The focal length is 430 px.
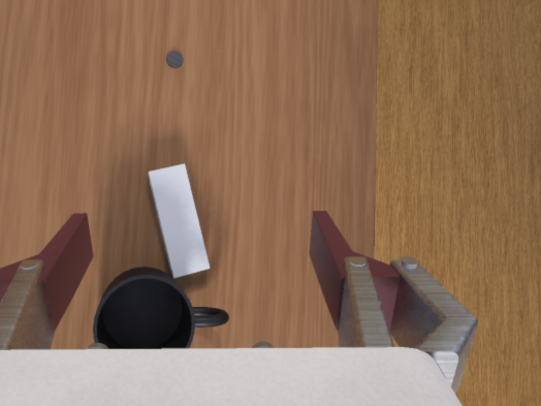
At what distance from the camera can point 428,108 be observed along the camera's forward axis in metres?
1.51

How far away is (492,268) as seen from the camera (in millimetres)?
1549

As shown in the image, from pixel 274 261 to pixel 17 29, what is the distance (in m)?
0.36

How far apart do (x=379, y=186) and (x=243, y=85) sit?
103.6 centimetres

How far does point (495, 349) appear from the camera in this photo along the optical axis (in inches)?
60.26

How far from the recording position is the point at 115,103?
42.7cm

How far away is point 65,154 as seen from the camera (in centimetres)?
40.9

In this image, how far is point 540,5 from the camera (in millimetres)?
1689

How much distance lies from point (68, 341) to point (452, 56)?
155.4 centimetres

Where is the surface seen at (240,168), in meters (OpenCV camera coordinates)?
(-0.034, -0.037, 0.466)

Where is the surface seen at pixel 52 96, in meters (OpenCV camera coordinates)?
(-0.220, -0.107, 0.408)

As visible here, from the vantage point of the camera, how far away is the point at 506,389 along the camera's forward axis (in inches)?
60.40

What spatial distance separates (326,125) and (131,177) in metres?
0.23

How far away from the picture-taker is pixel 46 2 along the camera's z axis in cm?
41.1
